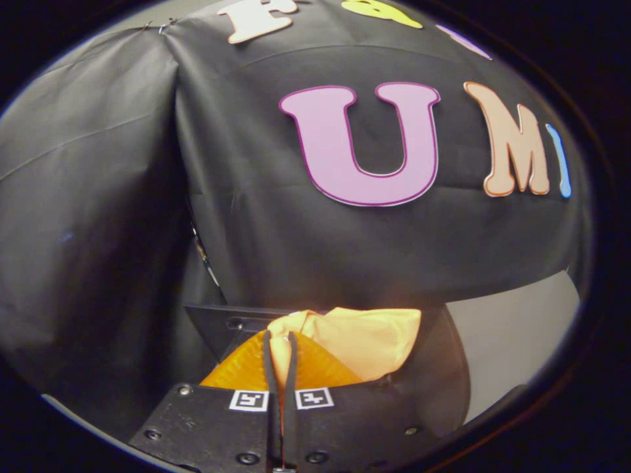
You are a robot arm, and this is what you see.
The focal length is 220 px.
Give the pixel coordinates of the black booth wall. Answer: (119,198)
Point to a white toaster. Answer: This photo doesn't show any white toaster.
